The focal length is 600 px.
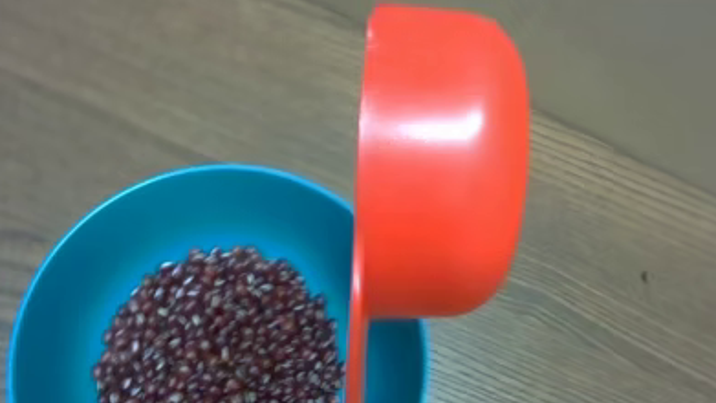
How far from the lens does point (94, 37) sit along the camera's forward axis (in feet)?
1.36

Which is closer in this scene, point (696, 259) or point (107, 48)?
point (107, 48)

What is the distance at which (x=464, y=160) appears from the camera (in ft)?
0.29

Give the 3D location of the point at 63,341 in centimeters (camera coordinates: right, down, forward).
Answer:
(-12.7, 6.0, 25.4)

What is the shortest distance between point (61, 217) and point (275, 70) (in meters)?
0.18

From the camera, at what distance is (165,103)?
1.327 feet

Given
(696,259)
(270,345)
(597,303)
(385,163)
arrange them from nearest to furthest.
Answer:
(385,163) < (270,345) < (597,303) < (696,259)

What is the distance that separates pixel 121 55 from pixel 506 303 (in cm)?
30.8

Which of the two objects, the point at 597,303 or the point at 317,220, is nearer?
the point at 317,220

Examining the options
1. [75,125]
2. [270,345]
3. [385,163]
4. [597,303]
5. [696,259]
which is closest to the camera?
[385,163]

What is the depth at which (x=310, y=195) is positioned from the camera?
281 mm

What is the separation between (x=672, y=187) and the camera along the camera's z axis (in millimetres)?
472

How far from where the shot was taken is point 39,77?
1.286 ft

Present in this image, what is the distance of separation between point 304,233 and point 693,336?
0.30 metres

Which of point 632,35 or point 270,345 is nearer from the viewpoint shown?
point 270,345

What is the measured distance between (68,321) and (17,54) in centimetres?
22.3

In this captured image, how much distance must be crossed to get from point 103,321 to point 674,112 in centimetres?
40.6

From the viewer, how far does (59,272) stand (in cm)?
24.6

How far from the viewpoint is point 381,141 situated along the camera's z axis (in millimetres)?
88

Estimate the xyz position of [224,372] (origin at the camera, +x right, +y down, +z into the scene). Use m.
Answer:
(-0.064, 0.082, 0.281)

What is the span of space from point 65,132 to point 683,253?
1.460 feet

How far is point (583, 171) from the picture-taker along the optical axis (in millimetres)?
459

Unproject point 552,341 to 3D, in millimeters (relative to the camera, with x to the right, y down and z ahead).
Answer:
(129, 93, 386)
